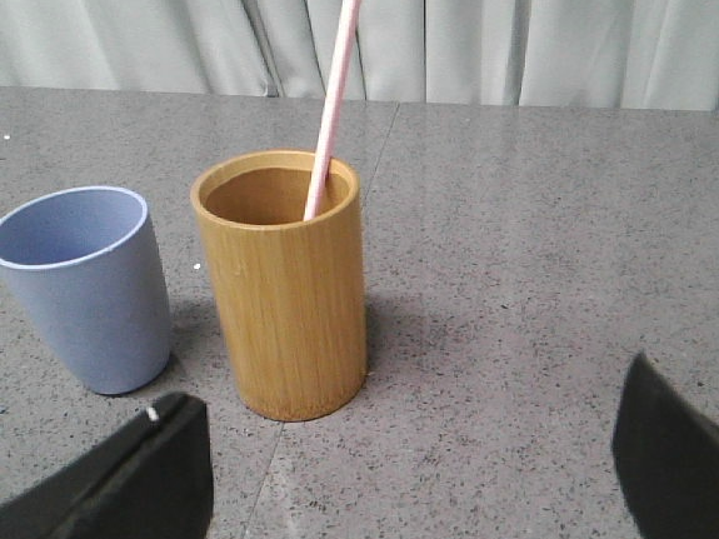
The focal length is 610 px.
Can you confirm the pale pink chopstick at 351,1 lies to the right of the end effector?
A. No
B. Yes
A.
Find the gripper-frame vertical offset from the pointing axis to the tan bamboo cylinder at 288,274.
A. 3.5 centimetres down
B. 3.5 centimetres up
A.
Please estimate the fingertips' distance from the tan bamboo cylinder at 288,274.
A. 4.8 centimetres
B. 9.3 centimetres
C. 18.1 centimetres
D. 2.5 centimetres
C.
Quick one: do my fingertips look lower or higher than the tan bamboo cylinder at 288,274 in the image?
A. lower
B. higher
A.
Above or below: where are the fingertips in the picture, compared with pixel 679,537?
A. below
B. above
B.
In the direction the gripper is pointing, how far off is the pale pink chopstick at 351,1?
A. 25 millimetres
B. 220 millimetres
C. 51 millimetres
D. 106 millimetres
B.
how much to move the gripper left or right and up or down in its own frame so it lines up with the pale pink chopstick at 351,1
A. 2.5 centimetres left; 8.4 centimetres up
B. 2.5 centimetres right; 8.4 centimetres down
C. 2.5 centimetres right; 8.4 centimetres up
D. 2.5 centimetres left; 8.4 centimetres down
A.
